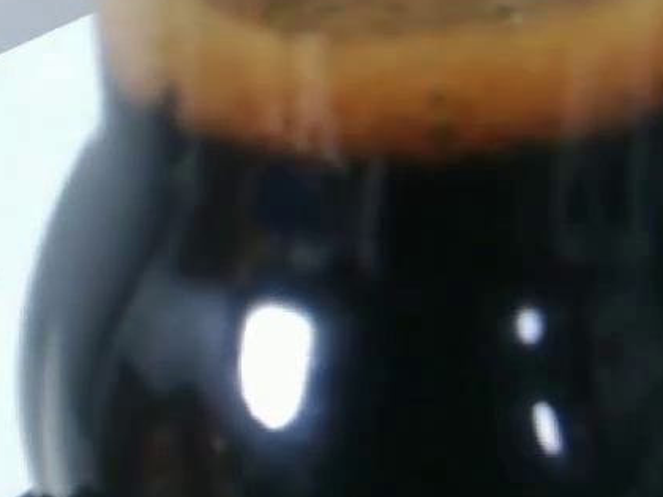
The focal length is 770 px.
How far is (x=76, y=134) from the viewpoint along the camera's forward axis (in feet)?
1.565

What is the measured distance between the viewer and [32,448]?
0.298 metres

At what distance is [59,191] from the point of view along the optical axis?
0.429 metres

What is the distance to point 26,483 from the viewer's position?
28.7 centimetres

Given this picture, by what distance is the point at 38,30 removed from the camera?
0.575 metres

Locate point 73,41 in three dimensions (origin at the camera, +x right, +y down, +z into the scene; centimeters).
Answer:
(-18.6, -15.0, 57.9)

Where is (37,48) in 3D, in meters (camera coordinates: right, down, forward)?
(-0.211, -0.145, 0.578)

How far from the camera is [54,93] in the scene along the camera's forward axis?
521mm

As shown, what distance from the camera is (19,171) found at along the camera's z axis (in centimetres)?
45.3

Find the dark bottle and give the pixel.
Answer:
[412,349]

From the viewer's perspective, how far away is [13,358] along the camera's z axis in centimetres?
33.8
